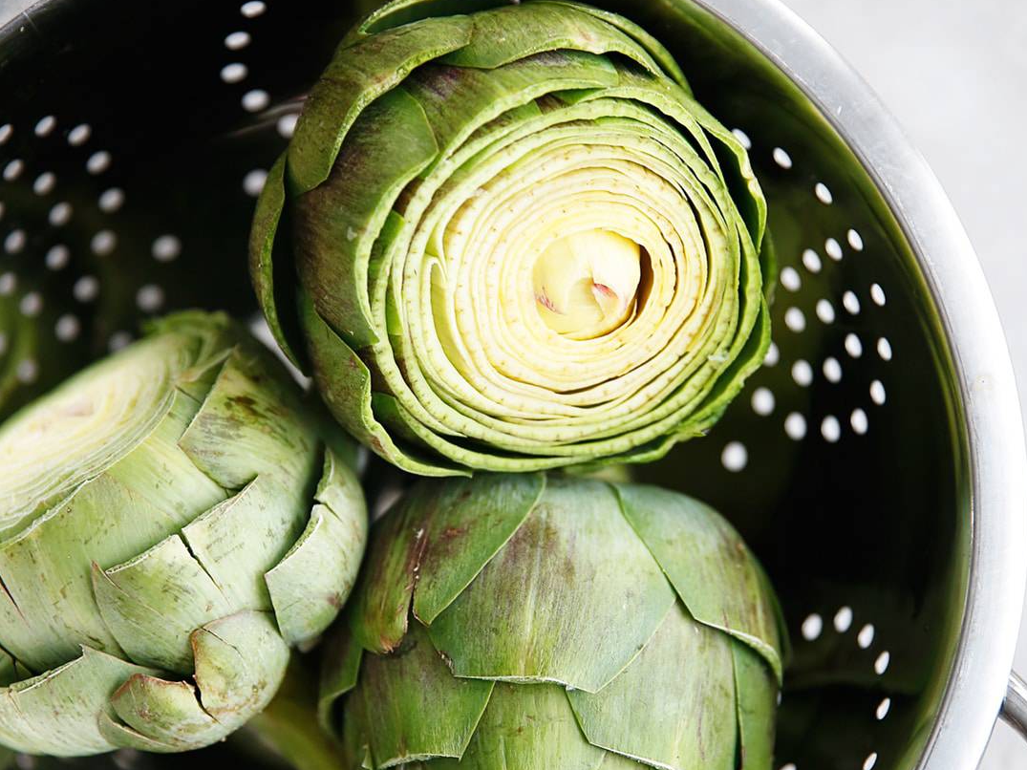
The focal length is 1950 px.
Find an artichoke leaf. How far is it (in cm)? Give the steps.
Pixel: (545, 603)
Edges: (453, 670), (640, 543)
Apparent span = sqrt((640 - 453)**2 + (670 - 543)**2) = 226 px
Actual span ~ 4.7 cm
Distance = focal length * actual span / apparent span = 1950 * 4.7 / 226 = 40.6 cm
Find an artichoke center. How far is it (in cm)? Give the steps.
Pixel: (587, 283)
Edges: (547, 326), (630, 238)
Apparent span = sqrt((630 - 547)**2 + (326 - 238)**2) = 121 px
Actual span ~ 2.5 cm
Distance = focal length * actual span / apparent span = 1950 * 2.5 / 121 = 40.3 cm
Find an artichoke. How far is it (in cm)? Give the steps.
Pixel: (515, 240)
Edges: (298, 131), (758, 363)
Apparent span = sqrt((758 - 298)**2 + (363 - 131)**2) = 515 px
Actual span ~ 10.6 cm
Distance = focal length * actual span / apparent span = 1950 * 10.6 / 515 = 40.1 cm
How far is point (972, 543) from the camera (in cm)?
39.6
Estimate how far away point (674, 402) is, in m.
0.416
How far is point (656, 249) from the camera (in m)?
0.405
